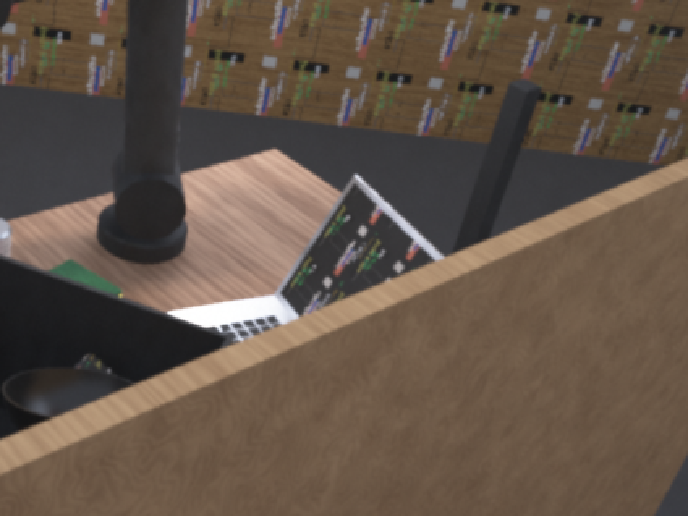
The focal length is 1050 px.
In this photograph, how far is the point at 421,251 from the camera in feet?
4.57

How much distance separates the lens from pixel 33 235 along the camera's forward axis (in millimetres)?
1567

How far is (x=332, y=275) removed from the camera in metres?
1.49

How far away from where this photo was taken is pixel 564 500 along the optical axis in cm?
124.3

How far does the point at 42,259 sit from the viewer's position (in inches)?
59.86

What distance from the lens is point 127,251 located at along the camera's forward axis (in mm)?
1553

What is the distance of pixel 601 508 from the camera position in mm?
1391

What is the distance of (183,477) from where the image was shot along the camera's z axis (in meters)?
0.61

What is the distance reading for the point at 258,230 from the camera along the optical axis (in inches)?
67.98
